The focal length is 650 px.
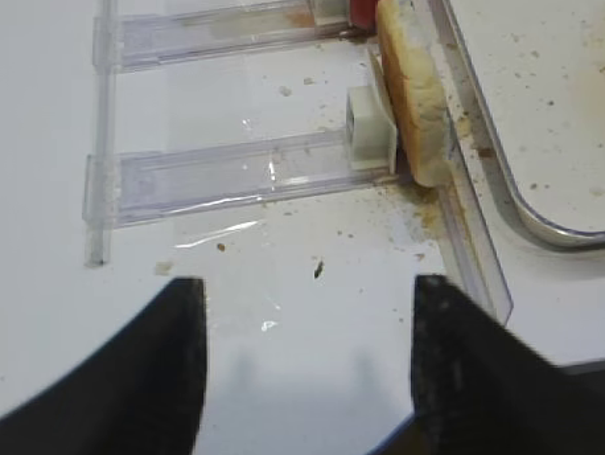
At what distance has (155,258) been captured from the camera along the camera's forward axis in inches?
12.19

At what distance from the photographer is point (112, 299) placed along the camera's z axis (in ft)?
0.987

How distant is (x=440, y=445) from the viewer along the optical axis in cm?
10.4

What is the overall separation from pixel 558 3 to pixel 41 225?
0.310 meters

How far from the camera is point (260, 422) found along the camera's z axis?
272mm

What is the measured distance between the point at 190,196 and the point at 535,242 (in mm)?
167

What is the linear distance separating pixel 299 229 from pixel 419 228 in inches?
2.26

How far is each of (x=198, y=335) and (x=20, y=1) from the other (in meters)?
0.364

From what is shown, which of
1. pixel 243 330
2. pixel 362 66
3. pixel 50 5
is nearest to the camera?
pixel 243 330

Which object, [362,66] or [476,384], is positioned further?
[362,66]

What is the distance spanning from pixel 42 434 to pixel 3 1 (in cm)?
40.2

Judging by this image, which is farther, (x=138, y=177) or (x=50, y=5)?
(x=50, y=5)

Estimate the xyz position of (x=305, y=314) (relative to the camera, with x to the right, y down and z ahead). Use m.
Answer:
(0.001, 0.038, 0.293)

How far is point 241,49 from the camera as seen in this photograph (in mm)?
371

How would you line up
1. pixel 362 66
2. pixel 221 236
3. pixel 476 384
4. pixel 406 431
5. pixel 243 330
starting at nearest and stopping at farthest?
pixel 476 384, pixel 406 431, pixel 243 330, pixel 221 236, pixel 362 66

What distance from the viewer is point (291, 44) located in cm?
37.1

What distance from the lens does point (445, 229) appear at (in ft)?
1.011

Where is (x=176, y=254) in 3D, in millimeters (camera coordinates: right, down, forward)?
(-60, 13, 310)

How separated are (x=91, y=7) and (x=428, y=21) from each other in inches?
8.14

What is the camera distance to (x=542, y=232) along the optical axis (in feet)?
0.975

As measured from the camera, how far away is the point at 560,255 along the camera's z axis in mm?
298

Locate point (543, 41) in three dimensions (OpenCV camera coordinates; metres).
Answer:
(0.135, -0.104, 0.357)

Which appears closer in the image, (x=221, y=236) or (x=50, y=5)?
(x=221, y=236)
